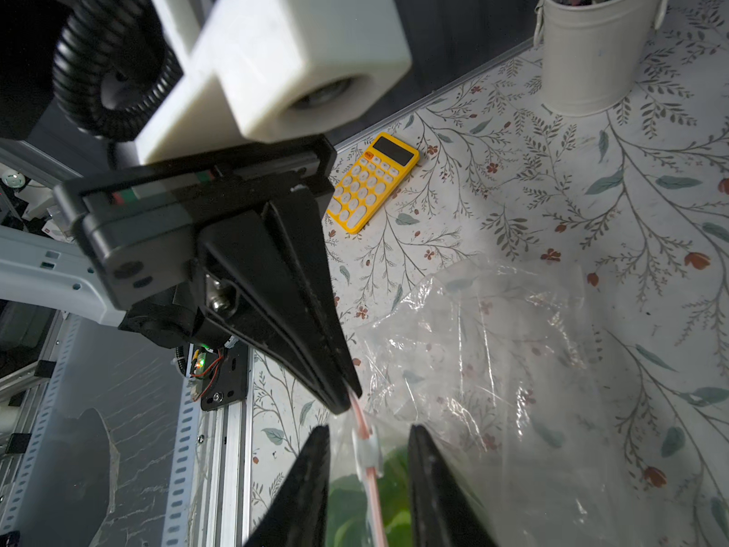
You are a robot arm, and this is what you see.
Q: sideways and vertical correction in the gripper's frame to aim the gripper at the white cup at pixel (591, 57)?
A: 8.0in to the right and 4.9in up.
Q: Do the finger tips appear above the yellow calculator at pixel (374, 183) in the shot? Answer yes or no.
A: No.
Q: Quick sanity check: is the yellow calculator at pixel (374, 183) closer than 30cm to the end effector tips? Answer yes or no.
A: No.
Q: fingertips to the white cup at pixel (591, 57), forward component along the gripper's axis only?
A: Around 10.9in.
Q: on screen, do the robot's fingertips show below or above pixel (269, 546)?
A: Above.
